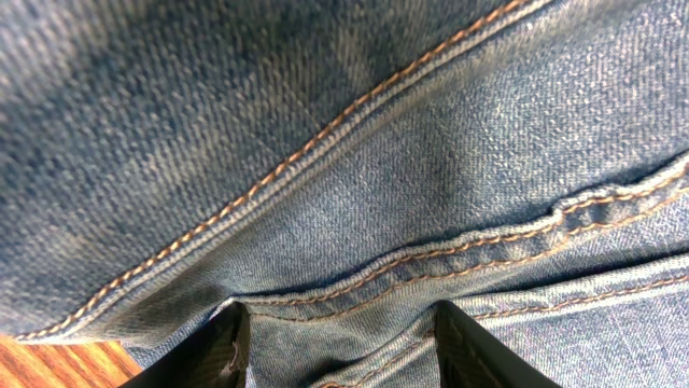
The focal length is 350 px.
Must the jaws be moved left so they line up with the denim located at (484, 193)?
no
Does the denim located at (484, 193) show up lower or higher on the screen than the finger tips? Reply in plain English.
In the photo, the denim located at (484, 193) appears higher than the finger tips.
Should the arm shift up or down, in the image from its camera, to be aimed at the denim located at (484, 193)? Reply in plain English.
Seen from the hand camera, aiming at the denim located at (484, 193) calls for a shift up.
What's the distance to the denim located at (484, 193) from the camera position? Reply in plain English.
Relative to the camera, the denim located at (484, 193) sits at a depth of 8.0 cm.
